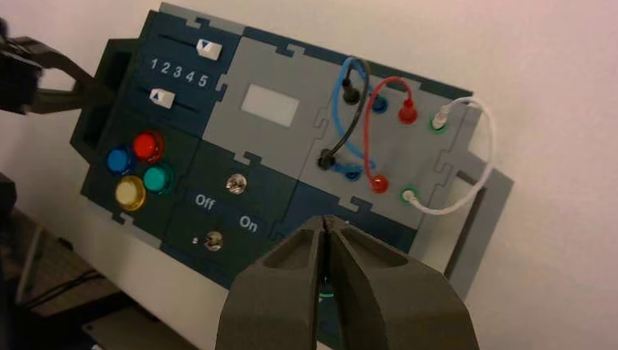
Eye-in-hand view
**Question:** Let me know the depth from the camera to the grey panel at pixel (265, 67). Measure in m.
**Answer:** About 0.291 m.

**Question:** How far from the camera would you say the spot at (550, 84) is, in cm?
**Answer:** About 25.7 cm.

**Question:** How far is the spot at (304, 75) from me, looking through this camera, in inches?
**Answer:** The depth is 11.1 in.

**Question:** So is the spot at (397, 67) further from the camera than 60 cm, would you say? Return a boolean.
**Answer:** False

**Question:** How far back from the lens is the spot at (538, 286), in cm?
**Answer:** The depth is 25.0 cm.

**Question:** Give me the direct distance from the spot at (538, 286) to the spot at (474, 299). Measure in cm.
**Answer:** Roughly 4.5 cm in a straight line.

